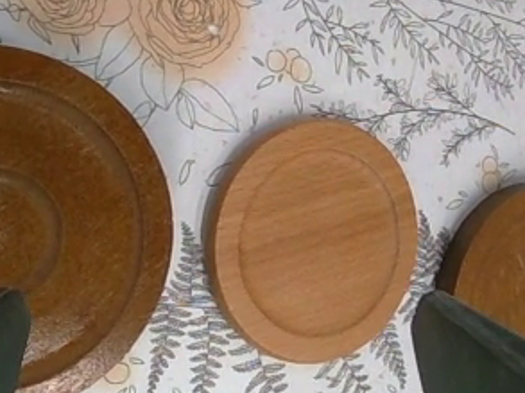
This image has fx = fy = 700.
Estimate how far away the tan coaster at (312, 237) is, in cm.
25.5
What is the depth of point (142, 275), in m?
0.22
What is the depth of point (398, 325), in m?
0.28
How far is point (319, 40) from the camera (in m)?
0.26
